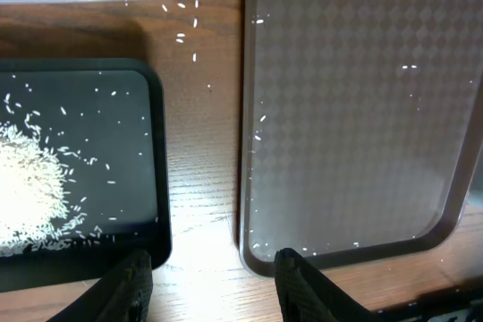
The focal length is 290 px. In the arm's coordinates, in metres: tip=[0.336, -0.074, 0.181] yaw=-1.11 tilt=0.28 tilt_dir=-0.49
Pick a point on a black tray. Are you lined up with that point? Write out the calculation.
Black tray: pixel (42, 267)
Where the gripper would land: (166, 148)
Offset right in the image ≈ -0.116 m
Offset up in the image ≈ -0.114 m
Image right, in the arm's axes = (cos(yaw), sin(yaw)) = (cos(-1.11), sin(-1.11)) = (0.445, -0.896)
Image up, in the arm's axes = (-sin(yaw), cos(yaw)) = (0.896, 0.445)
Move = offset right × image right + offset up × image up = -0.116 × (0.445, -0.896) + (-0.114) × (0.896, 0.445) = (-0.154, 0.053) m
Goal = tip + move = (0.336, -0.074) + (-0.154, 0.053) = (0.182, -0.021) m
Length of the move = √((-0.154)² + 0.053²) = 0.163 m
Lined up (within 0.02 m)? 0.163 ≥ 0.02, so no
